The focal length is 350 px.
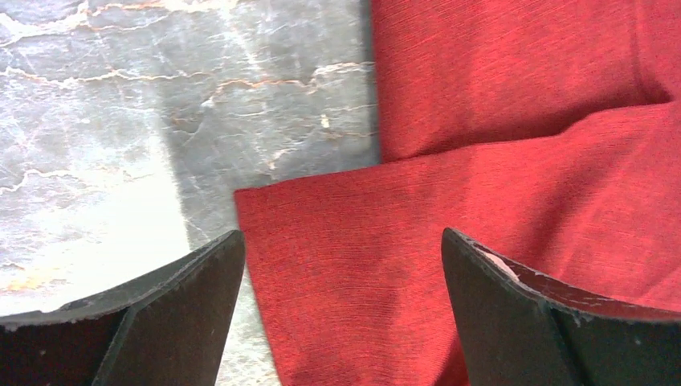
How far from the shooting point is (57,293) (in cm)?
15.5

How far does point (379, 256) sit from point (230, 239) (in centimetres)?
8.7

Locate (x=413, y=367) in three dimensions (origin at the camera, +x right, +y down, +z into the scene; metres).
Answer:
(0.040, 0.103, 0.204)

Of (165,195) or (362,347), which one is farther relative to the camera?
(362,347)

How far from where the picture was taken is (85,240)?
153 millimetres

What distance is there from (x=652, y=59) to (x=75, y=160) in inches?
12.52

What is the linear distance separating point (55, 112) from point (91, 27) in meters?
0.04

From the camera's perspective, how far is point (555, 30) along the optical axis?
190 millimetres

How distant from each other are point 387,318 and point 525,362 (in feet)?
0.41

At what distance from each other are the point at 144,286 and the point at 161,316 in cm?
1.1

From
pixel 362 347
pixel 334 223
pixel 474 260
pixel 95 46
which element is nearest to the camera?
pixel 474 260

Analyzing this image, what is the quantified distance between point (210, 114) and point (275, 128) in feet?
0.10

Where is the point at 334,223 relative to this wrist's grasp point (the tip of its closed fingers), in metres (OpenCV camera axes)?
(-0.004, -0.003, 0.030)

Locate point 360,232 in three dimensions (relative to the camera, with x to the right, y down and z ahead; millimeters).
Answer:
(8, 20, 184)

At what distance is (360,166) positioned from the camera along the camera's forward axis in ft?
0.59

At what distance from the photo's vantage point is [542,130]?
0.666 ft

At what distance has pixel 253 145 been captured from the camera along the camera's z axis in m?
0.16

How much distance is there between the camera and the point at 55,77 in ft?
0.45

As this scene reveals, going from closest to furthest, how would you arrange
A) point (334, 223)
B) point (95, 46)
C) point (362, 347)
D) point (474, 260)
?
1. point (474, 260)
2. point (95, 46)
3. point (334, 223)
4. point (362, 347)

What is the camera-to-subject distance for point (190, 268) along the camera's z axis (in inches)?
3.92

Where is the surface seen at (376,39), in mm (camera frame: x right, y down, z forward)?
(14, -72, 163)

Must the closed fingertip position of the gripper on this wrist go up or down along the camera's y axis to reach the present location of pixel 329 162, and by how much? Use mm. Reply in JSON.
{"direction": "up", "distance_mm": 35}

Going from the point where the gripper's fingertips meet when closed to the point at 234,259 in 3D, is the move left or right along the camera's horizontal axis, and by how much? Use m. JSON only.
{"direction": "left", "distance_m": 0.041}

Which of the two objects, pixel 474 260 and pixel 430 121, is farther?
pixel 430 121

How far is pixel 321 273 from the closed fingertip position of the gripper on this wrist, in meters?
0.04

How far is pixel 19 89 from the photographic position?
13.4 centimetres

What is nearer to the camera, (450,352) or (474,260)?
(474,260)
